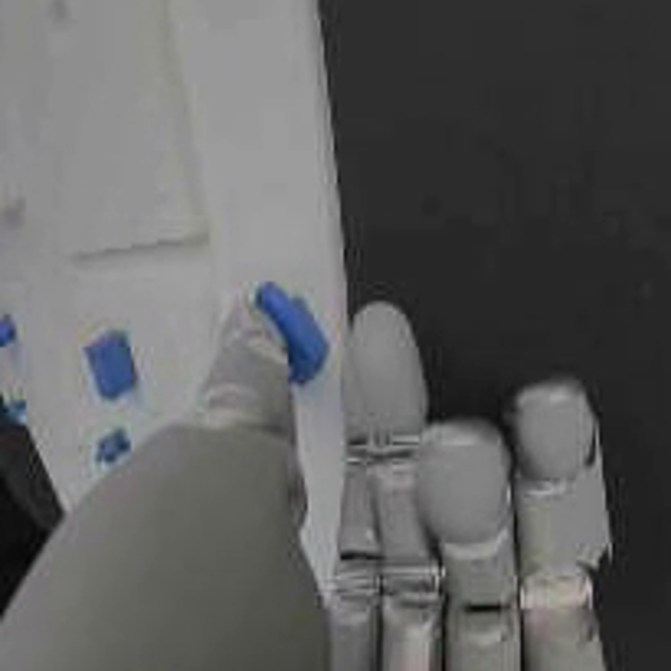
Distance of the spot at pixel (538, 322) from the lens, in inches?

4.4

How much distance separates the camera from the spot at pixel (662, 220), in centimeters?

8.9

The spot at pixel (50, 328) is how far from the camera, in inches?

9.9

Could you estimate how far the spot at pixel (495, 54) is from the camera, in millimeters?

98

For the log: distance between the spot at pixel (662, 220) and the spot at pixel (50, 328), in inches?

11.9

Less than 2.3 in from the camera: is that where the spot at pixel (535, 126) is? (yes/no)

No.

